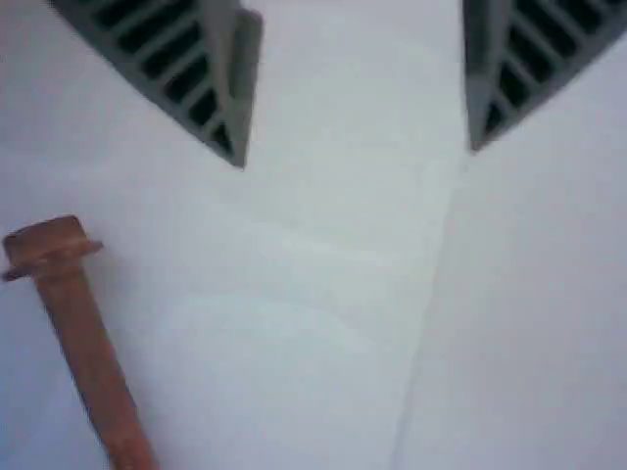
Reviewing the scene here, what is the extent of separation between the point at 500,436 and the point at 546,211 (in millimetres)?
112

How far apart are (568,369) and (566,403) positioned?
16mm

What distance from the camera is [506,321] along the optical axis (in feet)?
0.724

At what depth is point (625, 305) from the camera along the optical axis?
0.214m

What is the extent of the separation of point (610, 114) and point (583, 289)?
0.089 m

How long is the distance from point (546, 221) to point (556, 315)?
0.047 m

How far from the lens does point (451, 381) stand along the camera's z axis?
8.67 inches

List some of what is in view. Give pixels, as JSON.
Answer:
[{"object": "bolt", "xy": [73, 324]}]

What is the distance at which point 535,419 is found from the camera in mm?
213

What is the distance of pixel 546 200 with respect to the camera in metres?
0.223

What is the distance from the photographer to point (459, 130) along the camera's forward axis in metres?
0.217

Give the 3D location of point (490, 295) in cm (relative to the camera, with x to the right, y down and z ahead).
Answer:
(8.9, 3.1, 22.3)

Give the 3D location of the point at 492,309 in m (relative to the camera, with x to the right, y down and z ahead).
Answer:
(0.090, 0.038, 0.222)

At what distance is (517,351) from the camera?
0.218 meters

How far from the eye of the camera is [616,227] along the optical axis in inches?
8.56
